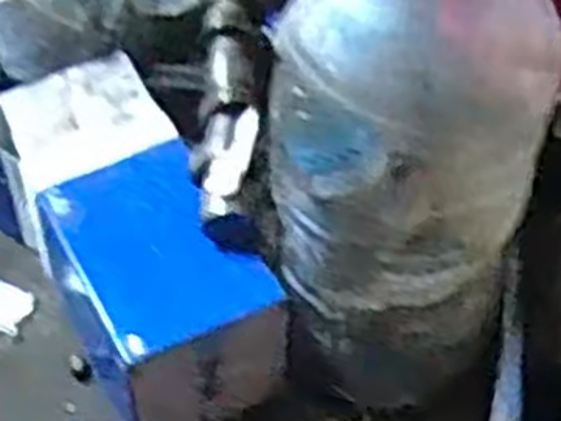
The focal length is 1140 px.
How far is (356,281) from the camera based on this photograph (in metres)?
0.734

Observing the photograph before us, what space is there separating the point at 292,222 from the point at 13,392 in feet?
0.933

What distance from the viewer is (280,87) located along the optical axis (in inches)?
28.98

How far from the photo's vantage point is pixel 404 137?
658 millimetres

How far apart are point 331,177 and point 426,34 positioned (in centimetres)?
13.6

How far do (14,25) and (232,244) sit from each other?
25.0cm

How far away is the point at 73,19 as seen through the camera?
889mm

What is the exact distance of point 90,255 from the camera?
0.814m

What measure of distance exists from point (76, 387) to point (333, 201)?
28.5 centimetres

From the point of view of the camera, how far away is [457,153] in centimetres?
65.6

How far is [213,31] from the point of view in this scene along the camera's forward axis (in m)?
0.903

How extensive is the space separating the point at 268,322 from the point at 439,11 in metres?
0.282

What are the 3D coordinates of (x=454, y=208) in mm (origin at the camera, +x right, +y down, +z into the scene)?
(102, -1, 681)

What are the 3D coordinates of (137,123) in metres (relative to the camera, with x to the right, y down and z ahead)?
(-0.115, -0.070, 0.911)

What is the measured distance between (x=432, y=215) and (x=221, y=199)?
0.177 meters

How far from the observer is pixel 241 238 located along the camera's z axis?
0.806m

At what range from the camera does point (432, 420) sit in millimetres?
857

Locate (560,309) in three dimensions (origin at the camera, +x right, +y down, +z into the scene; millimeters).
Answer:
(192, 69, 798)
